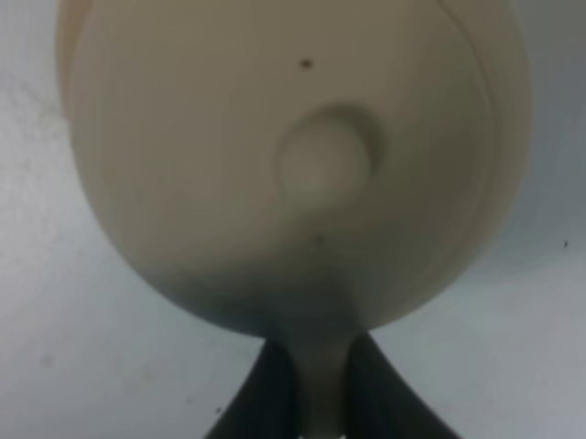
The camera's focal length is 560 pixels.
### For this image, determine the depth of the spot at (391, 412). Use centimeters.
9cm

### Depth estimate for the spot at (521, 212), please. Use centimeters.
17cm

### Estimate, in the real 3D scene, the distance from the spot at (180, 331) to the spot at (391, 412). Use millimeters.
97mm

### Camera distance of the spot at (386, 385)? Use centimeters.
9cm

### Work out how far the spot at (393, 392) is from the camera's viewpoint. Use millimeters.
91mm

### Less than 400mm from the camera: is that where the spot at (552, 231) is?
yep

